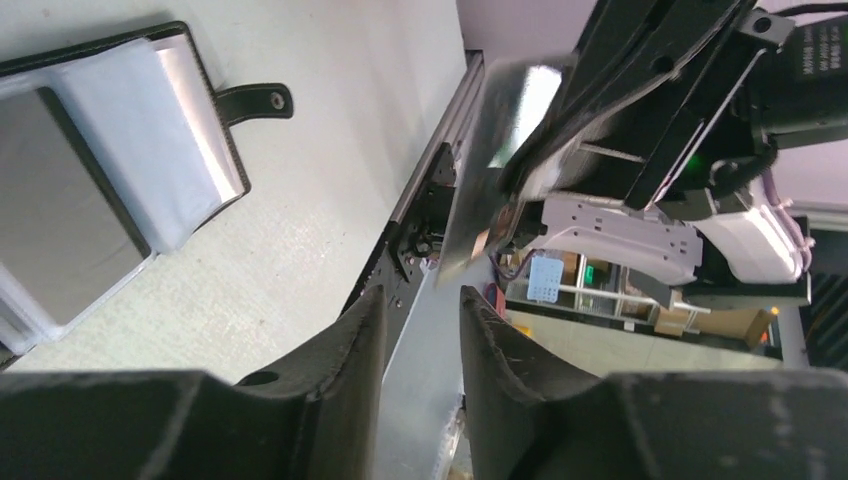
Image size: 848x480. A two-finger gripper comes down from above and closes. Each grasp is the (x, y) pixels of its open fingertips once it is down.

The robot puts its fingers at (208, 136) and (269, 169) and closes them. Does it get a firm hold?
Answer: No

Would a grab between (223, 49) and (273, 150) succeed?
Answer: Yes

